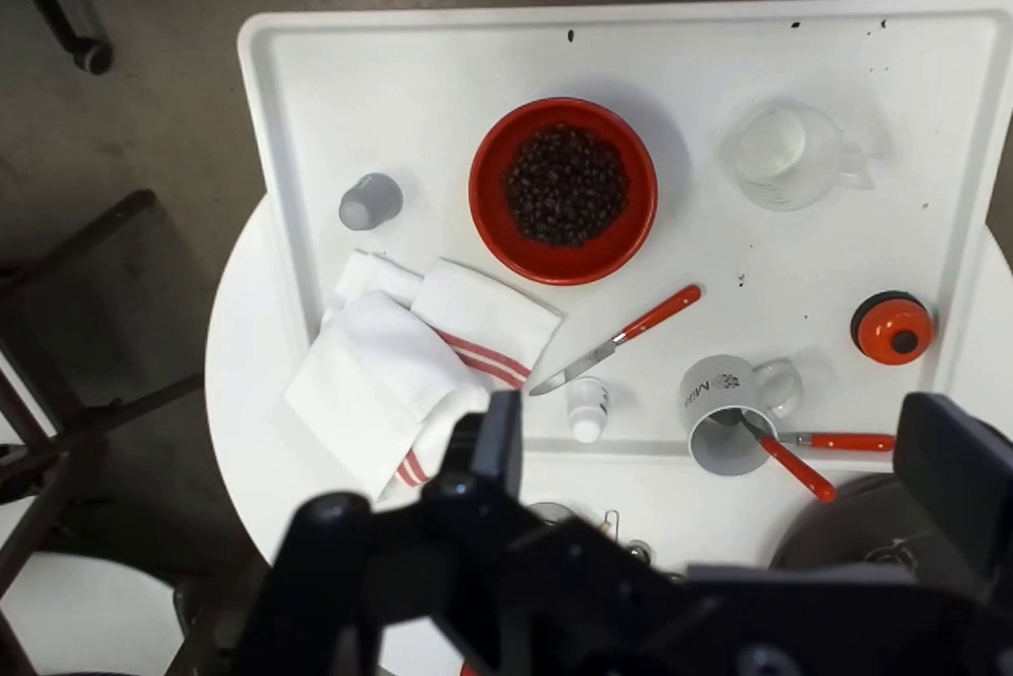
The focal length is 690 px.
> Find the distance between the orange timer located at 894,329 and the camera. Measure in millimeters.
The distance from the camera to the orange timer located at 894,329 is 647 mm.
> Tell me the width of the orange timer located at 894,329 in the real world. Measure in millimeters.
Edge to edge, the orange timer located at 894,329 spans 72 mm.
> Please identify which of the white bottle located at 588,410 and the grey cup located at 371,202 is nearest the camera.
Between the white bottle located at 588,410 and the grey cup located at 371,202, the one that comes first in depth is the grey cup.
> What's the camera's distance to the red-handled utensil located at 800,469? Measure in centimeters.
Seen from the camera, the red-handled utensil located at 800,469 lies at a depth of 64.4 cm.
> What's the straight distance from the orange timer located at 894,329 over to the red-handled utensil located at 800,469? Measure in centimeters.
Measured point to point, the orange timer located at 894,329 and the red-handled utensil located at 800,469 are 15.7 cm apart.
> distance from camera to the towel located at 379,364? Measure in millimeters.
Relative to the camera, the towel located at 379,364 sits at a depth of 667 mm.
